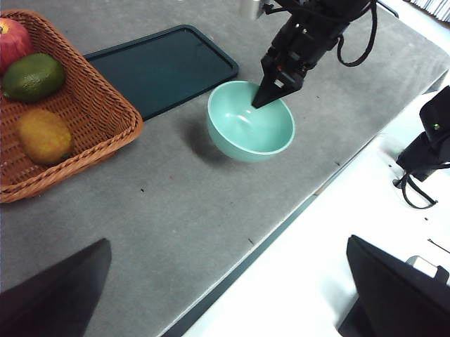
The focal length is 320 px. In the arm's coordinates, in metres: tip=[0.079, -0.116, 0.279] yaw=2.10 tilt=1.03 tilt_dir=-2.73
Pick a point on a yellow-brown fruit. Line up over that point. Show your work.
Yellow-brown fruit: at (44, 135)
Spot straight below the gripper: below the picture
Error right in the picture ~ -0.182 m
Error up in the picture ~ 0.207 m
Picture right, in the arm's axes = (cos(yaw), sin(yaw)) = (cos(2.10), sin(2.10)) = (-0.505, 0.863)
Picture up, in the arm's axes = (-sin(yaw), cos(yaw)) = (-0.863, -0.505)
Move = error right * picture right + error up * picture up = -0.182 * (-0.505, 0.863) + 0.207 * (-0.863, -0.505) = (-0.087, -0.262) m
New position = tip + move = (0.079, -0.116) + (-0.087, -0.262) = (-0.008, -0.378) m
Length of the move = sqrt((-0.087)**2 + (-0.262)**2) = 0.276 m
Lined up already (within 0.02 m)? 0.276 >= 0.02, so no
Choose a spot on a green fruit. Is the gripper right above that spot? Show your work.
Green fruit: at (32, 76)
Spot straight below the gripper: below the picture
Error right in the picture ~ -0.225 m
Error up in the picture ~ 0.297 m
Picture right, in the arm's axes = (cos(yaw), sin(yaw)) = (cos(2.10), sin(2.10)) = (-0.505, 0.863)
Picture up, in the arm's axes = (-sin(yaw), cos(yaw)) = (-0.863, -0.505)
Move = error right * picture right + error up * picture up = -0.225 * (-0.505, 0.863) + 0.297 * (-0.863, -0.505) = (-0.143, -0.344) m
New position = tip + move = (0.079, -0.116) + (-0.143, -0.344) = (-0.064, -0.460) m
Length of the move = sqrt((-0.143)**2 + (-0.344)**2) = 0.373 m
Lined up (within 0.02 m)? 0.373 >= 0.02, so no
